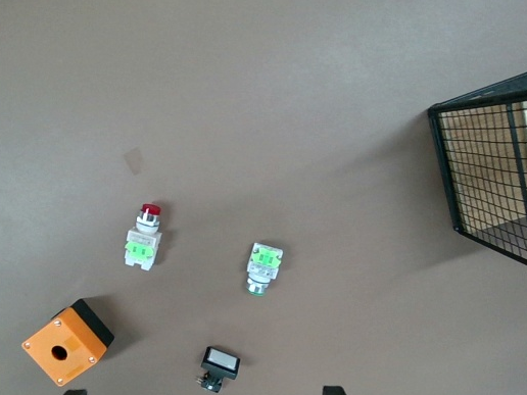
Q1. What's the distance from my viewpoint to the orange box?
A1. The depth is 0.500 m.

